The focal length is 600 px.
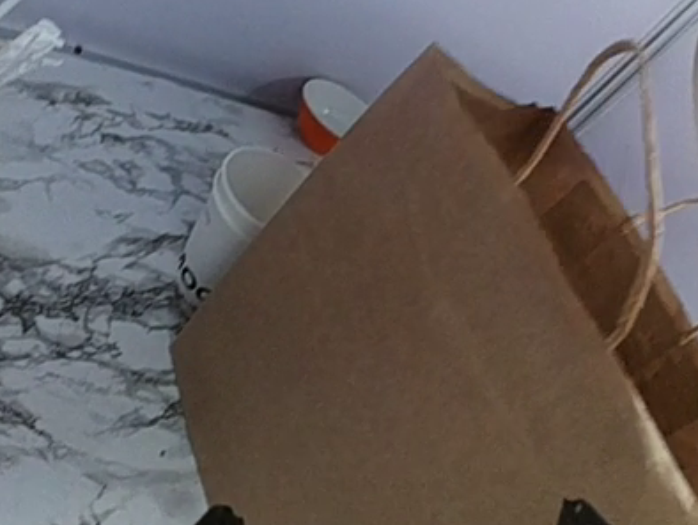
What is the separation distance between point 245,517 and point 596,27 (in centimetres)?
81.7

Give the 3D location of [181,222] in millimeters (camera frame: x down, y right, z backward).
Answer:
(-36, -155, -541)

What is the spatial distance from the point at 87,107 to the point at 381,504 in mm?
472

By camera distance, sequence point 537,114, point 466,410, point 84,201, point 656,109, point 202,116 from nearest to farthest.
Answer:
point 466,410 < point 537,114 < point 84,201 < point 202,116 < point 656,109

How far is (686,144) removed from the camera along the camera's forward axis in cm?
81.3

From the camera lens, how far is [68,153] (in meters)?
0.501

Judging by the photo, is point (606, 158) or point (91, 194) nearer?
point (91, 194)

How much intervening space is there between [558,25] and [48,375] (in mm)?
781

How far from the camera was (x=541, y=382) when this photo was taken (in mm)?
216

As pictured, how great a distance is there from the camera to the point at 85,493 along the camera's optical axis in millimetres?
348

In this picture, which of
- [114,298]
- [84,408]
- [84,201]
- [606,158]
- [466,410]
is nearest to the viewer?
[466,410]

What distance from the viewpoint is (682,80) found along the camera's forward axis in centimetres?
82.0

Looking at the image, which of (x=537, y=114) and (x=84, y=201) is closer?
(x=537, y=114)

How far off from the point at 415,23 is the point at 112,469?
2.037ft

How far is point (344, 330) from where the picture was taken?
0.301 metres

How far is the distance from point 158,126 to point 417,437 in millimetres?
463

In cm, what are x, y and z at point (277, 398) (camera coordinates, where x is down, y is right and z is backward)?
(7.8, -4.2, -34.1)

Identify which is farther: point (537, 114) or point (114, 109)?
point (114, 109)

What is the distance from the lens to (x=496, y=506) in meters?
0.226

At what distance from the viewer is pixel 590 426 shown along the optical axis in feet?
0.651

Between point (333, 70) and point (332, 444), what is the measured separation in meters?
0.567

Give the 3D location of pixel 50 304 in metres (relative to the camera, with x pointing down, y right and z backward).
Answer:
(0.034, -0.224, -0.412)

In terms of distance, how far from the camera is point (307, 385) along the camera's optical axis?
32.0cm
